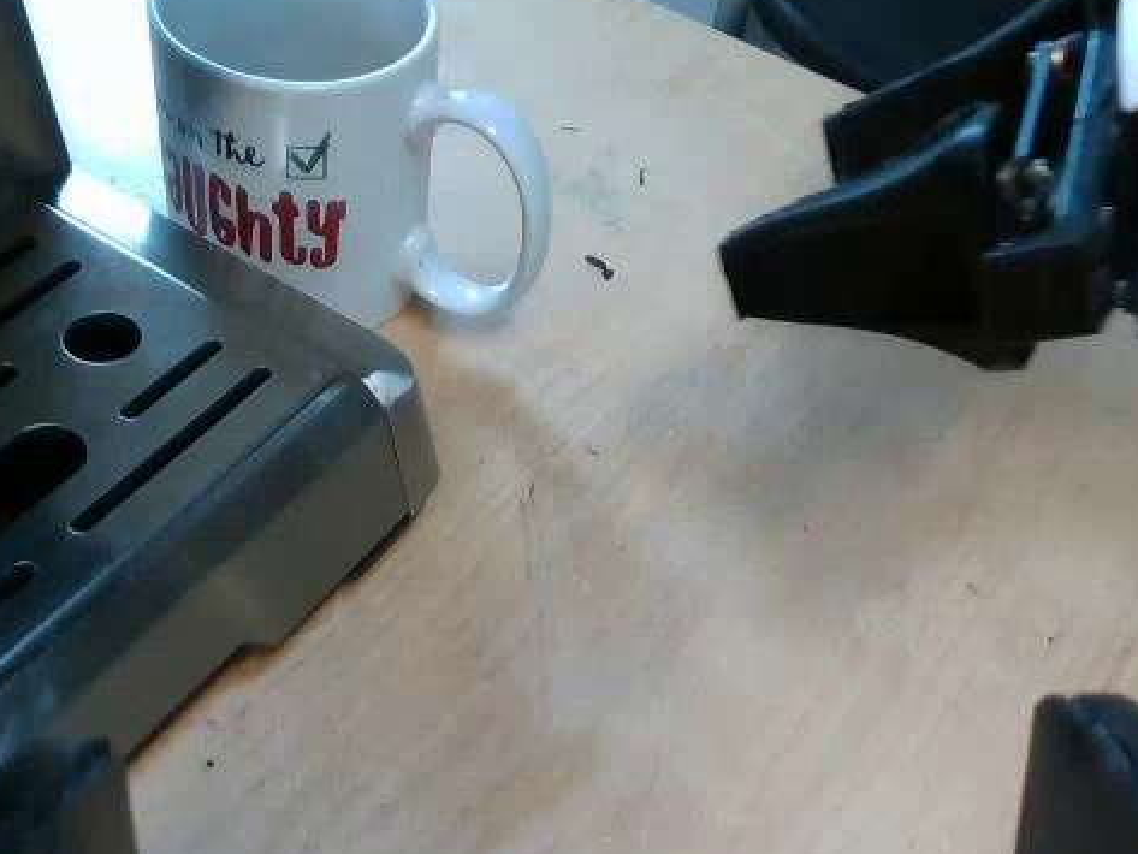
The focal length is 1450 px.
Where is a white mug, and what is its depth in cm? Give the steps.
Position in the image: (294, 116)
Edges: (160, 133), (525, 125)
Apparent size = √((525 - 160)² + (133 - 125)²) = 365 px
Physical size ≈ 10.4 cm
Depth = focal length × physical size / apparent size = 1450 × 10.4 / 365 = 41.3 cm
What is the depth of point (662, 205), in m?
0.525
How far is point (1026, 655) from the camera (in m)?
0.406
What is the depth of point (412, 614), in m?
0.392
